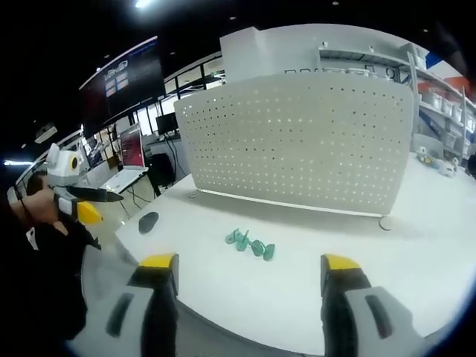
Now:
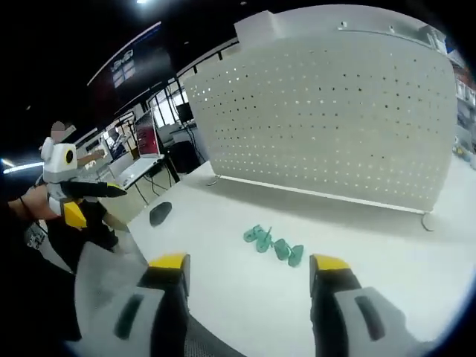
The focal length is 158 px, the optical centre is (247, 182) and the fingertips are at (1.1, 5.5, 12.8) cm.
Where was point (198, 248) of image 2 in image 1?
[185, 250]
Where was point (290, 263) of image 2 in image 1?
[265, 258]
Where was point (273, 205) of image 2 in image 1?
[249, 214]
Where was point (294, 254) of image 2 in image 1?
[268, 251]
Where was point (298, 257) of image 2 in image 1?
[271, 253]
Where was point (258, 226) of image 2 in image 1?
[237, 229]
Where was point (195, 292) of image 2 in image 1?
[184, 288]
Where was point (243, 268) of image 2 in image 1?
[227, 264]
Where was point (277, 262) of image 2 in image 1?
[254, 258]
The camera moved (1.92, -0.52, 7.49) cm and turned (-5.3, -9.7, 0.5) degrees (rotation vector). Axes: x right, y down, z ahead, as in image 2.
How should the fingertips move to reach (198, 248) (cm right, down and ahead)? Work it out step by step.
In image 1: (185, 250)
Lens distortion: too large to triangulate
Estimated depth: about 32.2 cm
Right of the camera: about -11.2 cm
Down from the camera: about 15.1 cm
Offset = (right, down, depth) - fingertips = (-11.2, 15.1, 32.2) - (1.1, 5.5, 12.8) = (-12.3, 9.6, 19.4) cm
If I closed now, would that point be between the fingertips? no
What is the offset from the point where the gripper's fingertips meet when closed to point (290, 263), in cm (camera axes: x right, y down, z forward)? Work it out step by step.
In image 1: (265, 258)
Lens distortion: too large to triangulate
Estimated depth: about 24.4 cm
Right of the camera: about 7.5 cm
Down from the camera: about 14.3 cm
Offset = (right, down, depth) - fingertips = (7.5, 14.3, 24.4) - (1.1, 5.5, 12.8) = (6.4, 8.8, 11.6) cm
If I closed now, would that point be between the fingertips? no
